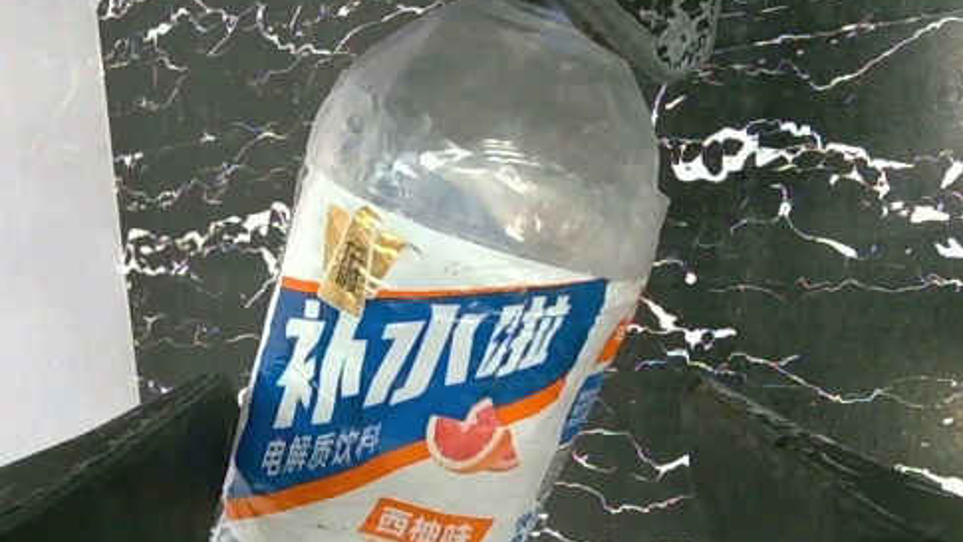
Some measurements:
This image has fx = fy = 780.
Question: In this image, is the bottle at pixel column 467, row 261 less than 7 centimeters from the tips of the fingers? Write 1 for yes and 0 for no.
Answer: 1

